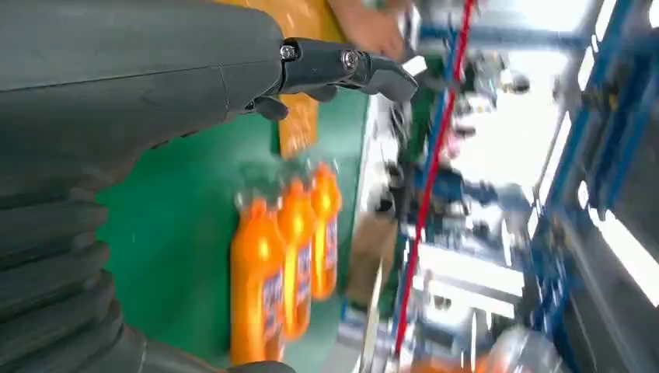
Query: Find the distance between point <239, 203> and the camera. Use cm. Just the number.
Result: 43.3
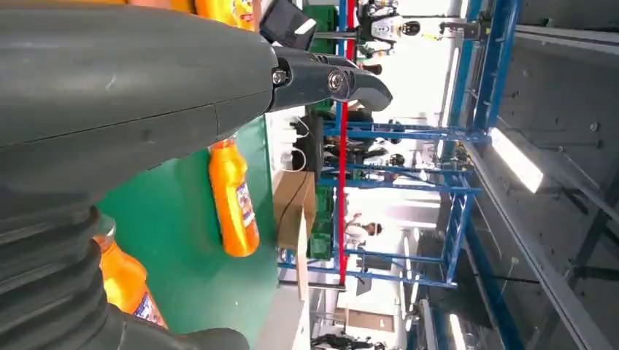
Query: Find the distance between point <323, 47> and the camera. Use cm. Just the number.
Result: 221.1
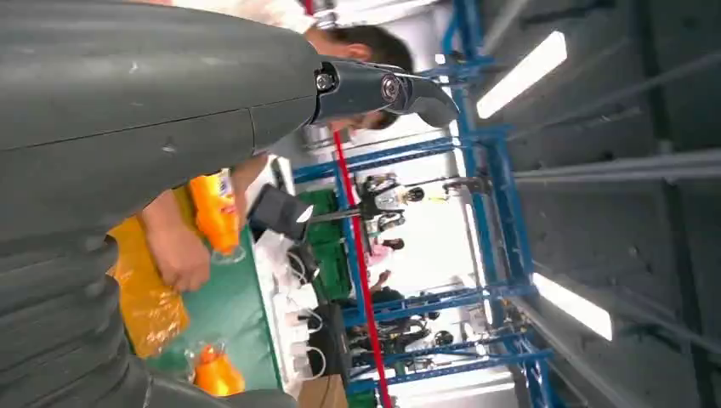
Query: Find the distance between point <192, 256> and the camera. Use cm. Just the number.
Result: 53.0
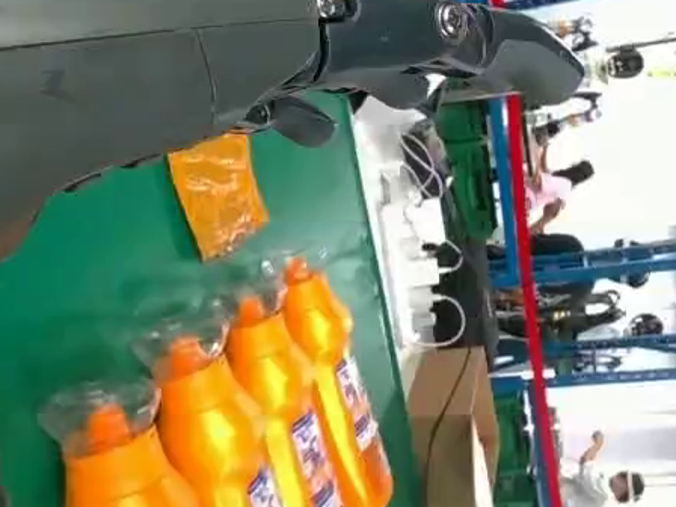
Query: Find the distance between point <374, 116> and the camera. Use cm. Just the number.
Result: 102.5
